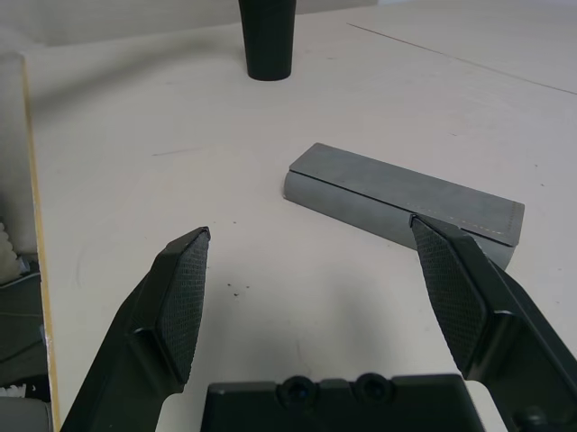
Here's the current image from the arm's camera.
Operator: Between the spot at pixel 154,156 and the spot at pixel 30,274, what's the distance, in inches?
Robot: approximately 38.4 inches
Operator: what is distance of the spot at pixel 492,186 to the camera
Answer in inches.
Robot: approximately 11.4 inches
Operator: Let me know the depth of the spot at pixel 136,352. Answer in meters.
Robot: approximately 0.080 meters
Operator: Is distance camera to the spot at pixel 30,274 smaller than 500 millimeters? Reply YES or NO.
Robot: NO
